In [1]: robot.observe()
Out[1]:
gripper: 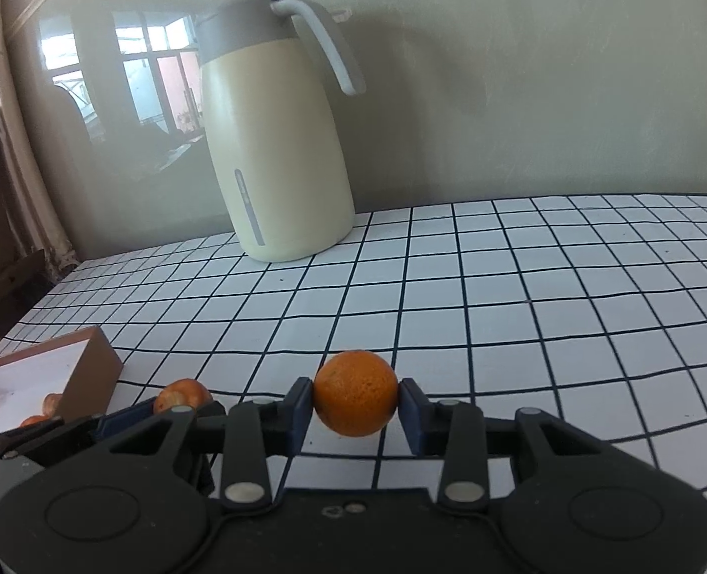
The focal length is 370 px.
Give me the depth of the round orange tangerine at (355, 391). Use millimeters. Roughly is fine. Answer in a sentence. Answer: The z-distance from the camera to the round orange tangerine at (355, 391) is 120 millimeters.
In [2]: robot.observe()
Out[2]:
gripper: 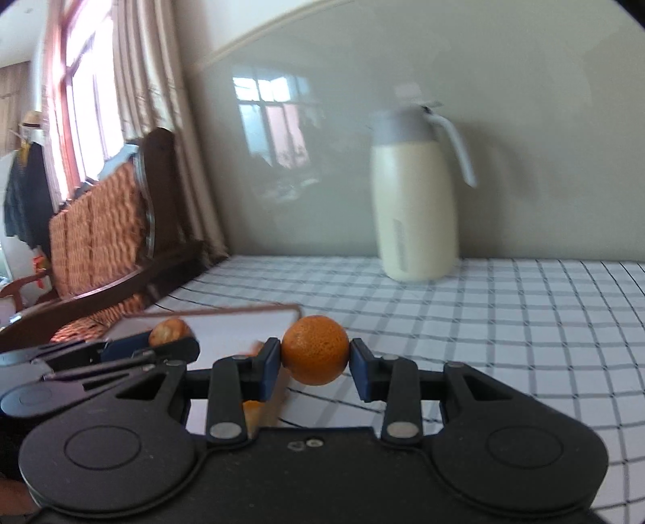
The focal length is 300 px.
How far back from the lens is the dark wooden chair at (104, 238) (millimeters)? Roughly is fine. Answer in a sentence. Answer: Along the camera's viewing axis, the dark wooden chair at (104, 238) is 812 millimeters out.
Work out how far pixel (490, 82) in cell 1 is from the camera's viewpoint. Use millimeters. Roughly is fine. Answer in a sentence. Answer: Judging by eye, pixel (490, 82) in cell 1 is 355 millimeters from the camera.
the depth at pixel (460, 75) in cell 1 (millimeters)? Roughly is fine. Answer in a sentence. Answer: The z-distance from the camera to pixel (460, 75) in cell 1 is 359 millimeters.
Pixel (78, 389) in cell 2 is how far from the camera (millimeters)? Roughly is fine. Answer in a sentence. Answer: The distance from the camera to pixel (78, 389) in cell 2 is 101 millimeters.
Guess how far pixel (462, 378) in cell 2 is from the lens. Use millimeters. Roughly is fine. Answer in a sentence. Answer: Relative to the camera, pixel (462, 378) in cell 2 sits at a depth of 77 millimeters.
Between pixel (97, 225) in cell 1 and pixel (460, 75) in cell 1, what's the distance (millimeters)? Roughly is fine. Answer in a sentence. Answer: Measured in 3D, the distance from pixel (97, 225) in cell 1 to pixel (460, 75) in cell 1 is 646 millimeters.
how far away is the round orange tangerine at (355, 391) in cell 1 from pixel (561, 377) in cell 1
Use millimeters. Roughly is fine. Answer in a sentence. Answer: The real-world distance between pixel (561, 377) in cell 1 and the round orange tangerine at (355, 391) in cell 1 is approximately 131 millimeters.
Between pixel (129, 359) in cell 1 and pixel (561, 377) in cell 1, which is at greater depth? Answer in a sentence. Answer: Between pixel (561, 377) in cell 1 and pixel (129, 359) in cell 1, the one that lies farther from the camera is pixel (129, 359) in cell 1.
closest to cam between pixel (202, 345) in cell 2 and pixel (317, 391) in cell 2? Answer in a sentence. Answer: The nearer to the camera, of pixel (202, 345) in cell 2 and pixel (317, 391) in cell 2, is pixel (317, 391) in cell 2.
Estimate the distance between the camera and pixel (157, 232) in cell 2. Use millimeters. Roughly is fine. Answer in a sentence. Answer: In camera coordinates, pixel (157, 232) in cell 2 has a depth of 690 millimeters.
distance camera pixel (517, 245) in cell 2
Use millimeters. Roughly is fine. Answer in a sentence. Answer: The camera sees pixel (517, 245) in cell 2 at a depth of 458 millimeters.
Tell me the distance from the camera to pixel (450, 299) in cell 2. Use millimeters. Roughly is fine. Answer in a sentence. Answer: Pixel (450, 299) in cell 2 has a depth from the camera of 391 millimeters.
